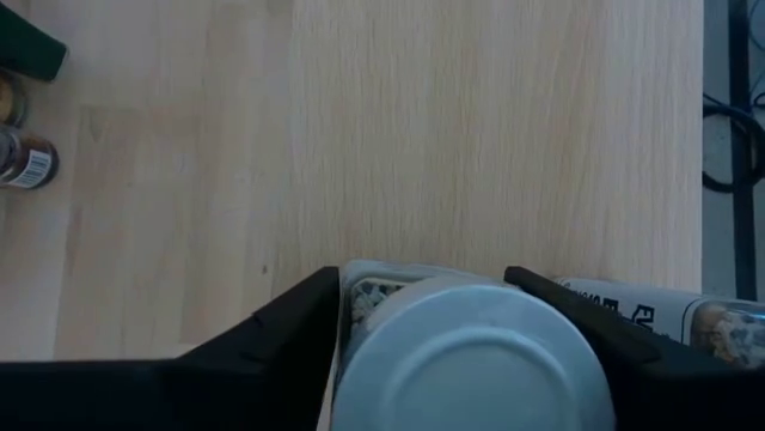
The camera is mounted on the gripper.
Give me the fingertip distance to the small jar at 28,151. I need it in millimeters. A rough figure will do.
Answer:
The gap is 312 millimetres.
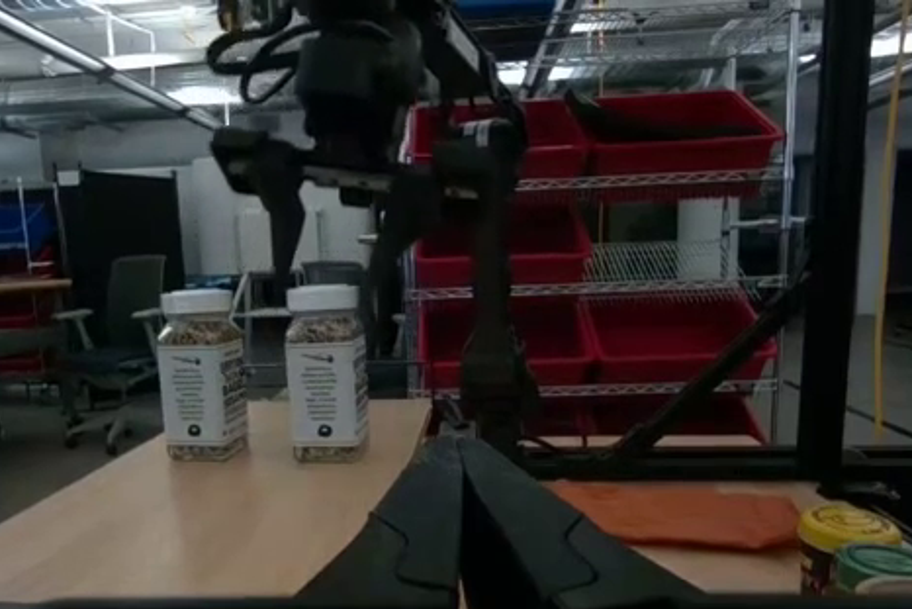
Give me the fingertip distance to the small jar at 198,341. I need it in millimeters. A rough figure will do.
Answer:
The gap is 314 millimetres.
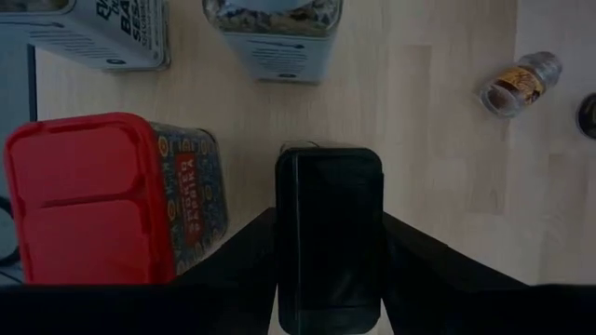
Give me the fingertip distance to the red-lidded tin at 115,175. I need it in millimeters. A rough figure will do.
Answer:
The gap is 71 millimetres.
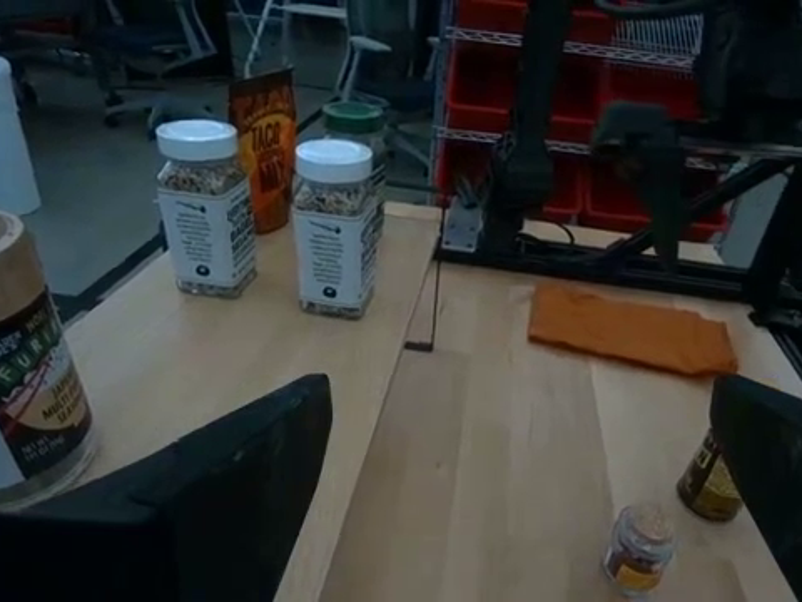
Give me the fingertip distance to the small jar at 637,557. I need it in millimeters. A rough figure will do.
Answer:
The gap is 304 millimetres.
